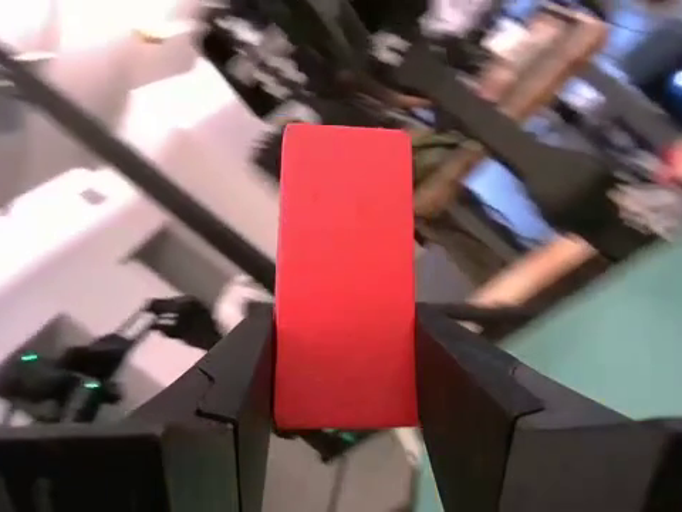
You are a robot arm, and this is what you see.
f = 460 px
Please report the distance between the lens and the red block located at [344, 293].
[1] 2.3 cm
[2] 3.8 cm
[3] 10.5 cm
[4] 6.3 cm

[3] 10.5 cm

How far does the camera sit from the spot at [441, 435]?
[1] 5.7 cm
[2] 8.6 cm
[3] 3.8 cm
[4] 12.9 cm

[2] 8.6 cm

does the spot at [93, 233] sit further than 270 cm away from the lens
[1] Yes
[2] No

[1] Yes

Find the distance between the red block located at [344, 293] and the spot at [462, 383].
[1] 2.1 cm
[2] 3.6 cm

[2] 3.6 cm

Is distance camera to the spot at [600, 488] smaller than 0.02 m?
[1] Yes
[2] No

[2] No

